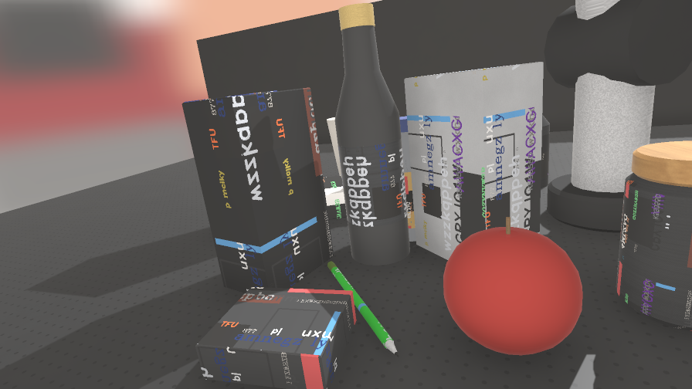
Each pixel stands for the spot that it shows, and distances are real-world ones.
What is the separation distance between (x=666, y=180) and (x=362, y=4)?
247 millimetres

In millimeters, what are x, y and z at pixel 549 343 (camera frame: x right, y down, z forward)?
(110, 81, 207)

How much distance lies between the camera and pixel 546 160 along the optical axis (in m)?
0.52

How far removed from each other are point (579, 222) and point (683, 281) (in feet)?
0.55

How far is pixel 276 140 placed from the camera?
0.32 m

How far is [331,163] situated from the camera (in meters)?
0.88

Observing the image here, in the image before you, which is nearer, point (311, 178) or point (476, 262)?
point (476, 262)

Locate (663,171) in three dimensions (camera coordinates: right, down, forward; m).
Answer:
(0.182, -0.013, 0.220)

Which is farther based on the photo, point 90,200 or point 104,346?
point 90,200

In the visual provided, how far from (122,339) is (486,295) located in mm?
272

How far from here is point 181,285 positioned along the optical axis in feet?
1.23

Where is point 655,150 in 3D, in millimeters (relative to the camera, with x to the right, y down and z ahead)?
(194, -28, 240)

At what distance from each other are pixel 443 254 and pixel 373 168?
10.7 cm

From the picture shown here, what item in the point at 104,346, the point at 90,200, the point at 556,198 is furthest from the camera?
the point at 90,200

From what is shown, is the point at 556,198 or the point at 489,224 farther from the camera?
the point at 556,198

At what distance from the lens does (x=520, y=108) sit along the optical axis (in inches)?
11.62

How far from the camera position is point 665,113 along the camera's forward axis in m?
0.83

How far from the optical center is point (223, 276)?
35.4 cm

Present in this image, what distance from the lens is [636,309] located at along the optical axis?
0.25 meters

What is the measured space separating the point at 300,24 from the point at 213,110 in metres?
0.92

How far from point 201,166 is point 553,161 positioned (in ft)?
1.92

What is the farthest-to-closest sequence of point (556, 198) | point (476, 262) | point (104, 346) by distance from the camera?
point (556, 198)
point (104, 346)
point (476, 262)

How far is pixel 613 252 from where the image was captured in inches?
13.26
